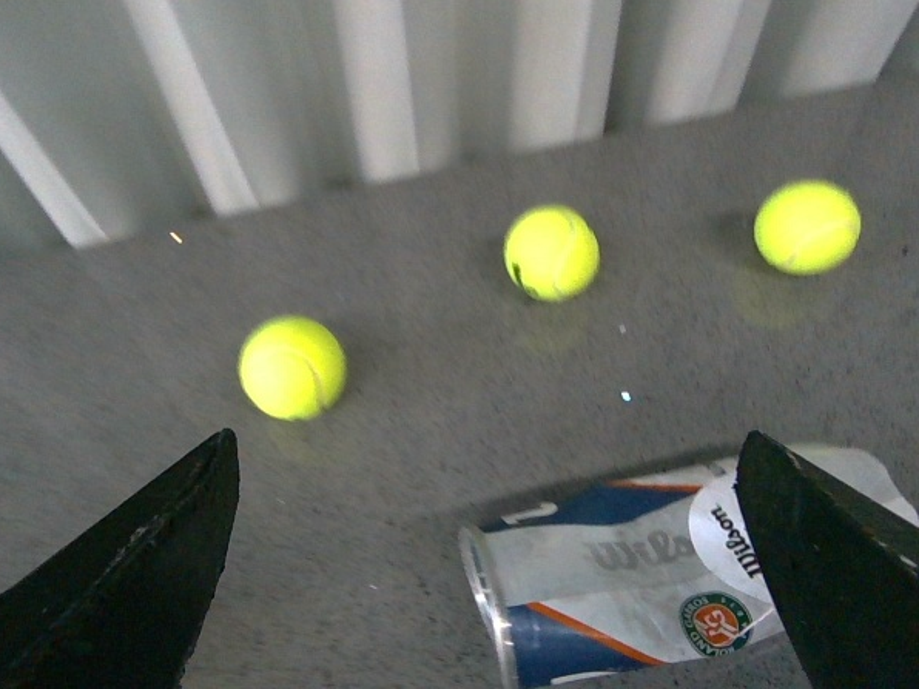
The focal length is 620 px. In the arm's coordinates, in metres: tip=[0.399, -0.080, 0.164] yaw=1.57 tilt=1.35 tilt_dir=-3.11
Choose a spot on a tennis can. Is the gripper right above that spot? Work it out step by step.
Tennis can: pixel (657, 581)
Spot straight below the gripper: below the image
Offset right in the image ≈ 0.076 m
Offset up in the image ≈ 0.069 m
Image right, in the arm's axes = (cos(yaw), sin(yaw)) = (cos(1.57), sin(1.57)) = (0.001, 1.000)
Image up, in the arm's axes = (-sin(yaw), cos(yaw)) = (-1.000, 0.001)
Move = offset right · image right + offset up · image up = 0.076 · (0.001, 1.000) + 0.069 · (-1.000, 0.001) = (-0.069, 0.076) m
New position = tip + move = (0.399, -0.080) + (-0.069, 0.076) = (0.330, -0.004) m
Length of the move = √((-0.069)² + 0.076²) = 0.103 m
Lined up (within 0.02 m)? 0.103 ≥ 0.02, so no
